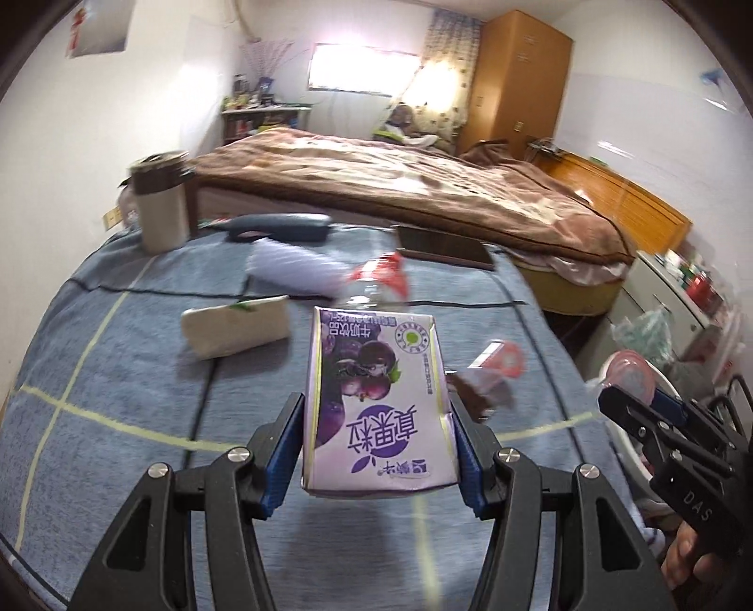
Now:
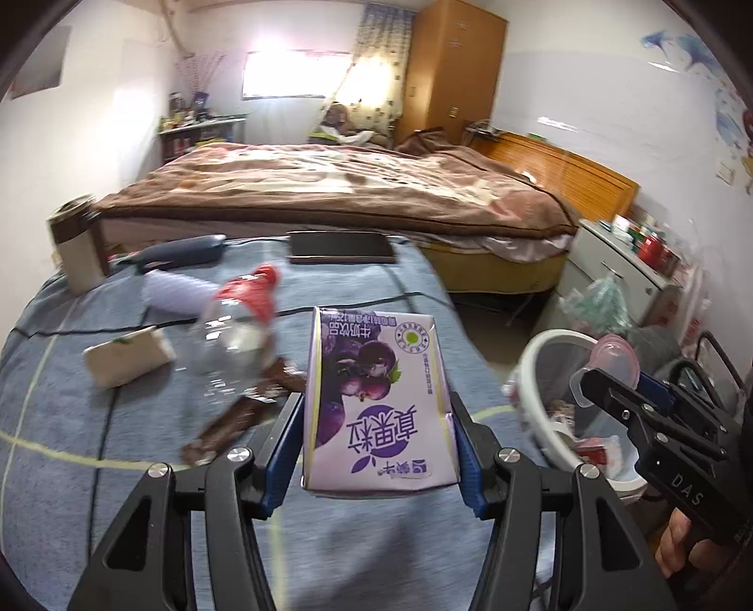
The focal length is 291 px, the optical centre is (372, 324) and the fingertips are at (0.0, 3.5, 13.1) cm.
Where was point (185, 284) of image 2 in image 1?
[306, 258]
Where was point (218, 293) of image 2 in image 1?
[355, 272]
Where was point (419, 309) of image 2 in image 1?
[525, 317]
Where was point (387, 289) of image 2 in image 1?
[496, 294]
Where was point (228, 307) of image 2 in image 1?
[373, 288]
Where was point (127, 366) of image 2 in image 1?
[241, 336]
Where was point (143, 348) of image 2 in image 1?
[266, 318]
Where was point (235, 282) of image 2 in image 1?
[377, 265]
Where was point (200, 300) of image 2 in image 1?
[325, 277]
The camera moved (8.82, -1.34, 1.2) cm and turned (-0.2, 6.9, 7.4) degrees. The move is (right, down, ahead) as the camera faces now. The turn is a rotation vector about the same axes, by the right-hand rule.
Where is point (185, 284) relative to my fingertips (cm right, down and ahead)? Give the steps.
In image 1: (306, 258)
Lens distortion: too large to triangulate
Estimated depth ≈ 25.2 cm
Right of the camera ≈ -19.2 cm
Down from the camera ≈ -4.2 cm
Offset = (right, down, depth) - fingertips = (-19.2, -4.2, 25.2) - (0.0, 3.5, 13.1) = (-19.2, -7.7, 12.1) cm
Between the fingers? no
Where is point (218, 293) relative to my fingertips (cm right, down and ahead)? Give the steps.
In image 1: (355, 272)
Lens distortion: too large to triangulate
Estimated depth ≈ 22.8 cm
Right of the camera ≈ -13.4 cm
Down from the camera ≈ -2.8 cm
Offset = (right, down, depth) - fingertips = (-13.4, -2.8, 22.8) - (0.0, 3.5, 13.1) = (-13.4, -6.3, 9.7) cm
Between the fingers? no
